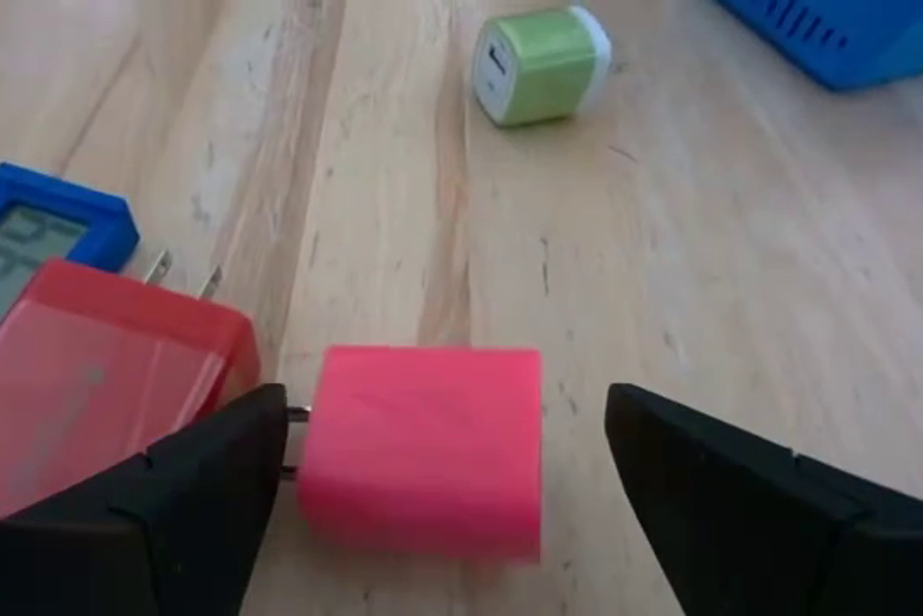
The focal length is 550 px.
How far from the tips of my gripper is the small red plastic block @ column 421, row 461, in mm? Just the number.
22
